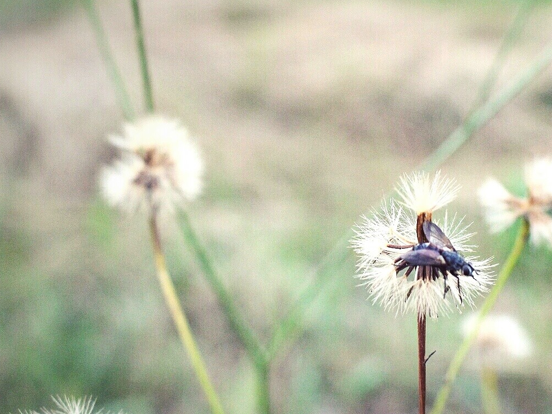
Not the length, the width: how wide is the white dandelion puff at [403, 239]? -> about 0.7 in
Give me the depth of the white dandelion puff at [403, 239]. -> about 4.7 in
